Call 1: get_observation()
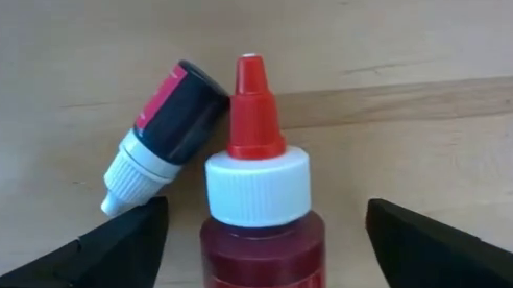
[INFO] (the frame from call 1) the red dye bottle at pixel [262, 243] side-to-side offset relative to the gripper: left 4 mm
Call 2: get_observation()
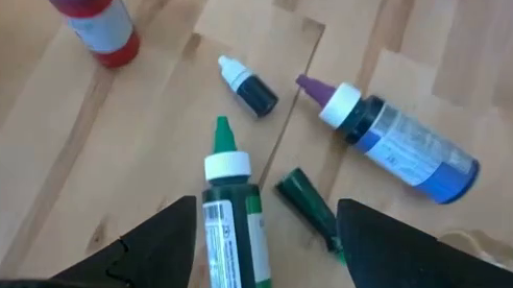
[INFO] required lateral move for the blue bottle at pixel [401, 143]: right
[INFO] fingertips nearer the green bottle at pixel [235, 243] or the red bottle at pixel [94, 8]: the green bottle
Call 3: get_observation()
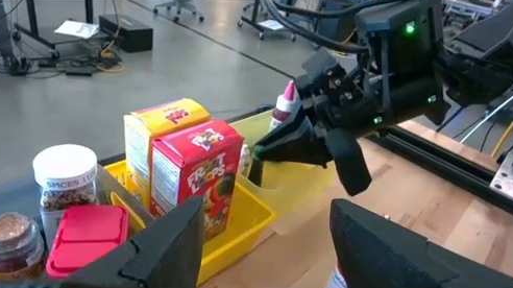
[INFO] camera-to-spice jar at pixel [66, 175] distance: 242 mm
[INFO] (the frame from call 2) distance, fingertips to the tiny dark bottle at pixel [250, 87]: 123 mm
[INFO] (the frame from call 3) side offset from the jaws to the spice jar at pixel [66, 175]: left 134 mm
